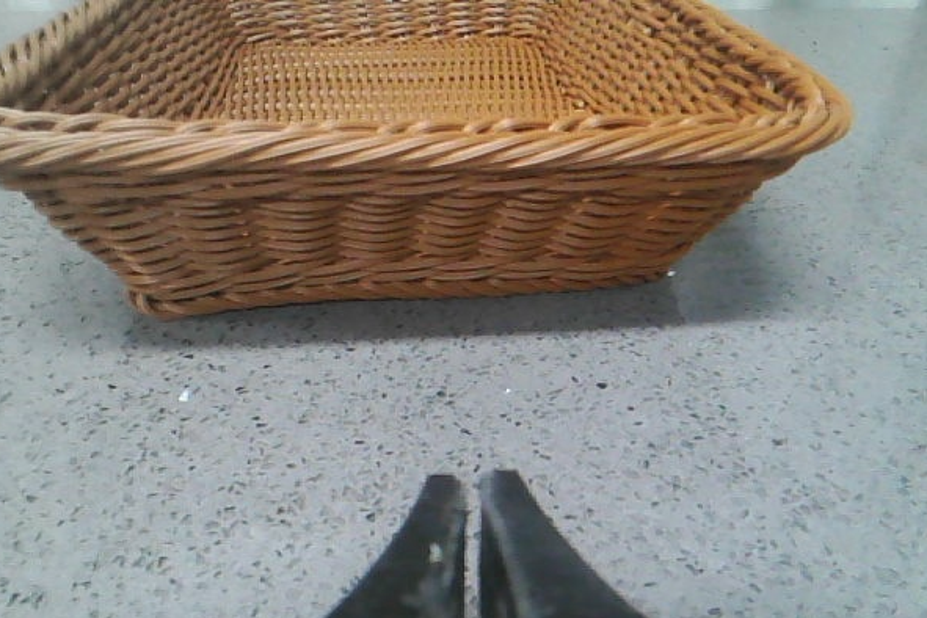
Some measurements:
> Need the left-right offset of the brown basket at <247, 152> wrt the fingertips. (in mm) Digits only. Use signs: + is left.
49
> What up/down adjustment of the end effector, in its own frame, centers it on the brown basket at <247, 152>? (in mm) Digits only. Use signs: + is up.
51
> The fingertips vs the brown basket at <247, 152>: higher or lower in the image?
lower
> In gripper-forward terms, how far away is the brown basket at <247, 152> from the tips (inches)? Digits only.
3.4
